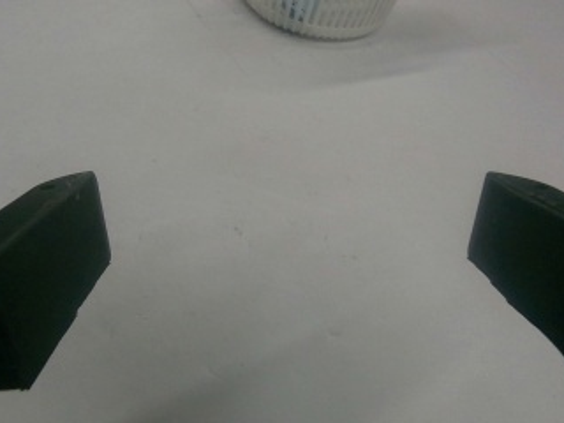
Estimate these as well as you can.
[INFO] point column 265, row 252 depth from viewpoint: 17.2 centimeters
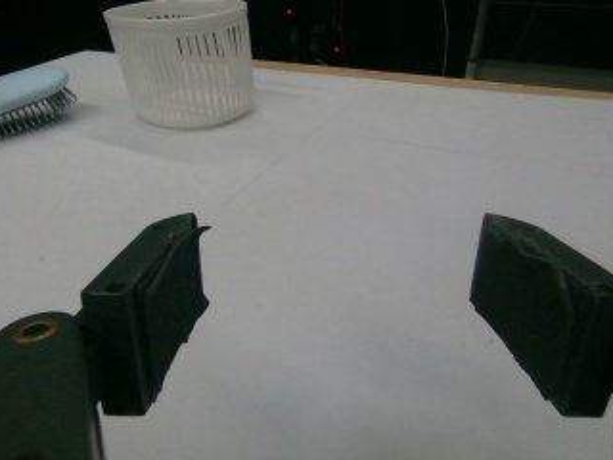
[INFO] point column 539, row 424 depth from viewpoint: 14.7 centimeters
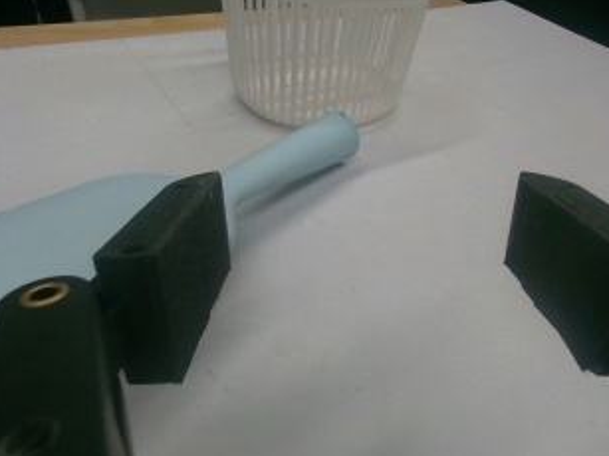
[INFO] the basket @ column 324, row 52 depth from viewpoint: 25.7 centimeters
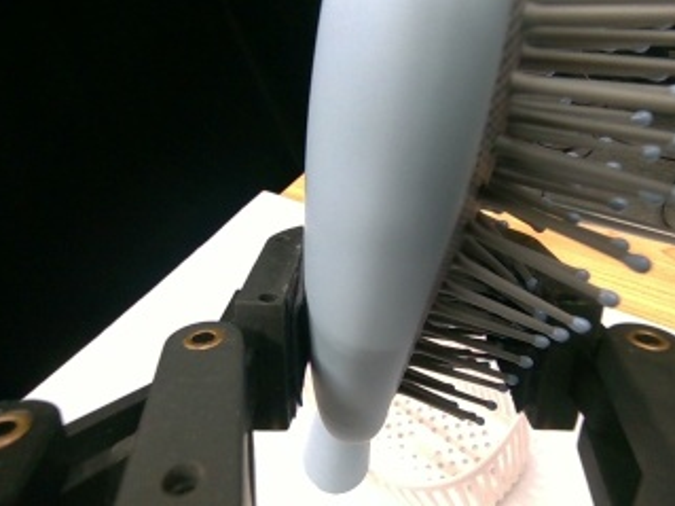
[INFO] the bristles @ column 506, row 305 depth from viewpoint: 8.0 centimeters
